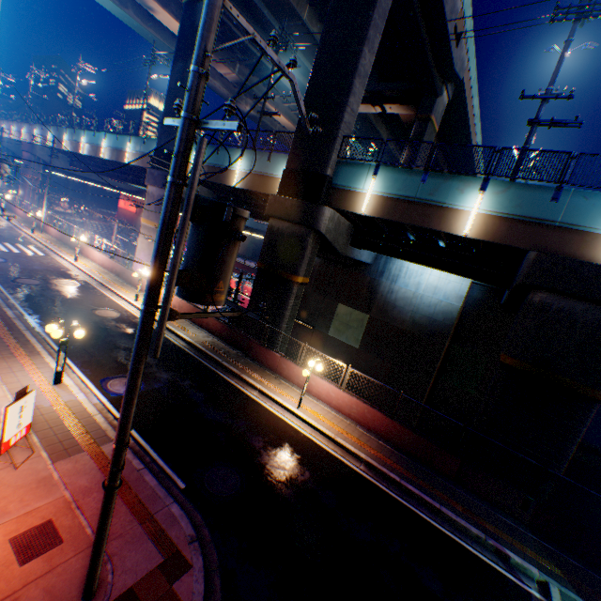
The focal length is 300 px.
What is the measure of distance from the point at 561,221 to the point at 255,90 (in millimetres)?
38222

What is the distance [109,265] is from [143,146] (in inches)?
438

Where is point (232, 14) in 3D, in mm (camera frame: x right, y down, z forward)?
(-905, -3801, 3994)

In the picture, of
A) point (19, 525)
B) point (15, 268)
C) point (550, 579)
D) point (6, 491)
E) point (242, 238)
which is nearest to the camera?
point (242, 238)

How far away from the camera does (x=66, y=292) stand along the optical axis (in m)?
19.0

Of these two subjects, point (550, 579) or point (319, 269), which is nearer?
point (550, 579)

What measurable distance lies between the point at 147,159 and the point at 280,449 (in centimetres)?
2721

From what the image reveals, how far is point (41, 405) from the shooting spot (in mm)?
9219

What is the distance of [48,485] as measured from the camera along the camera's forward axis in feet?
22.8

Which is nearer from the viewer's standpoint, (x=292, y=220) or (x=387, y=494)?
(x=387, y=494)

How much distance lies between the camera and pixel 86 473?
751 centimetres

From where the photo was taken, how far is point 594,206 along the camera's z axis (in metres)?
11.1

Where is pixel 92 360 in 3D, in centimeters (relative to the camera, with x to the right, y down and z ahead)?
(-879, 252, 1270)

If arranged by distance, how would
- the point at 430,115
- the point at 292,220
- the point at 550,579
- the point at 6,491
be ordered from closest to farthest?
the point at 6,491, the point at 550,579, the point at 292,220, the point at 430,115

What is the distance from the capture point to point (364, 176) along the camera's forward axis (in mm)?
15859

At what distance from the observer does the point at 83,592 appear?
5352 mm

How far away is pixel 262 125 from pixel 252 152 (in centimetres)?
3377

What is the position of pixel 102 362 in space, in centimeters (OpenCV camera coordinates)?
(-841, 262, 1278)

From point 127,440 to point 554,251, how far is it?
15.0m

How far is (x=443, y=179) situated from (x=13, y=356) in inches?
747

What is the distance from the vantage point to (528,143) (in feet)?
41.4

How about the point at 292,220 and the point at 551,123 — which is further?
the point at 292,220

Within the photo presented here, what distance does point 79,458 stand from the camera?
25.7 ft
